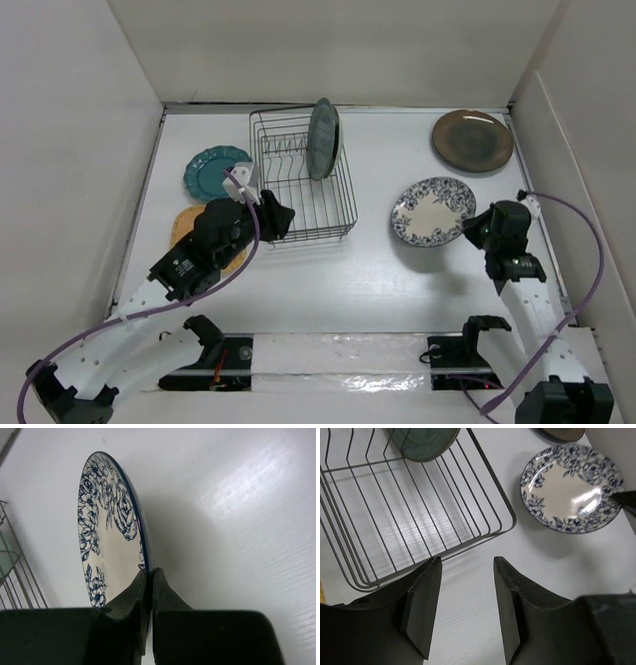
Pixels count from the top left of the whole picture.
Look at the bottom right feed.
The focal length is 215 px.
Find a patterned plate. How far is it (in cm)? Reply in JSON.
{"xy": [570, 488], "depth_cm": 47.7}
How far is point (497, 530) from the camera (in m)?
0.448
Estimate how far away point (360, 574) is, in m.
0.301
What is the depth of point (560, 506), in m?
0.464
